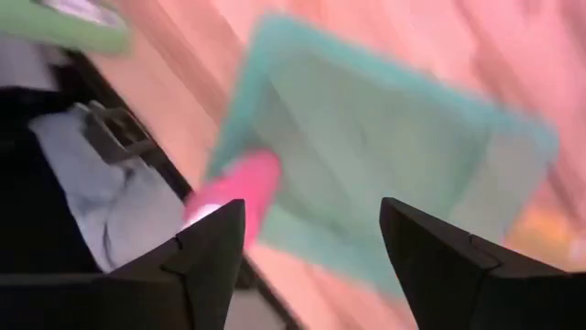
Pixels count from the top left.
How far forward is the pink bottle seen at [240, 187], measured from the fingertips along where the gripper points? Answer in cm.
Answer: 9.4 cm.
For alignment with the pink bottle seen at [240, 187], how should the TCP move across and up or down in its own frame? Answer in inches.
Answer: Left 1.8 in, then down 1.3 in.
